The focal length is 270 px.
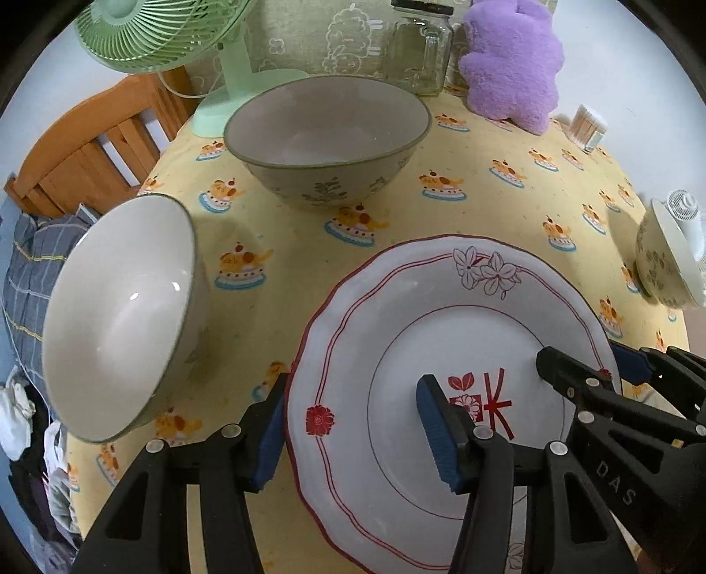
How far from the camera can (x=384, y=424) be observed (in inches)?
4.68

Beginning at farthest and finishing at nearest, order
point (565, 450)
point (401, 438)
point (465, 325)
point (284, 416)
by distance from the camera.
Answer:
point (465, 325)
point (401, 438)
point (284, 416)
point (565, 450)

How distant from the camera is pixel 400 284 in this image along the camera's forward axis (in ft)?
0.420

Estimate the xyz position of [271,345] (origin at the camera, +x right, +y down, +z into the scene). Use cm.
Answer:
(-4.8, 2.1, 14.9)

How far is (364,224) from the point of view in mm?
179

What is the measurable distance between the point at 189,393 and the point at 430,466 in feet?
0.465

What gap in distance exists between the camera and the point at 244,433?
76 mm

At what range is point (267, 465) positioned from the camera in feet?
0.244

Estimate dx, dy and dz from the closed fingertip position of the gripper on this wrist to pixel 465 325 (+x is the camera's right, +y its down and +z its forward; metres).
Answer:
(0.060, -0.025, 0.008)

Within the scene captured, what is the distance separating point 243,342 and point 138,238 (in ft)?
0.294

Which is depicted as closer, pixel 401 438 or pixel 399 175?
pixel 401 438

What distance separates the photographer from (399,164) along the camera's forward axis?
0.130 m

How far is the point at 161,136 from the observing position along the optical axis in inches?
13.76

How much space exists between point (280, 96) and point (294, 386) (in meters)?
0.195

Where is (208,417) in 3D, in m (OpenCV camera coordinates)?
(-0.086, 0.064, 0.132)

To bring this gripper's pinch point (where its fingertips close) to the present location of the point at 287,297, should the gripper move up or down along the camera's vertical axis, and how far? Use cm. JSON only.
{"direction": "up", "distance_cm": 4.1}

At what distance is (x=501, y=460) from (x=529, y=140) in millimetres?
356

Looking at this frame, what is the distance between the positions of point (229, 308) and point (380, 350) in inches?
3.82

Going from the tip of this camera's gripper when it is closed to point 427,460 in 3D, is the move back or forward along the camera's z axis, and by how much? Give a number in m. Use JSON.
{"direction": "back", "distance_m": 0.018}

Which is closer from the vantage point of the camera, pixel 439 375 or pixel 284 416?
pixel 284 416

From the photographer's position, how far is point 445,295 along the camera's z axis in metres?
0.137

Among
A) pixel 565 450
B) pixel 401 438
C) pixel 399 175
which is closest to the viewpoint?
pixel 565 450

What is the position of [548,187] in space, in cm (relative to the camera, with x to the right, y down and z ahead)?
(19.6, -12.3, 20.5)

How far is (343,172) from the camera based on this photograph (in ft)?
0.378

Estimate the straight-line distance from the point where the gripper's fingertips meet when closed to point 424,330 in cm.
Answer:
4.3

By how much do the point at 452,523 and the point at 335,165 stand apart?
0.175 metres

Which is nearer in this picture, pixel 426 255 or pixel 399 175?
pixel 426 255
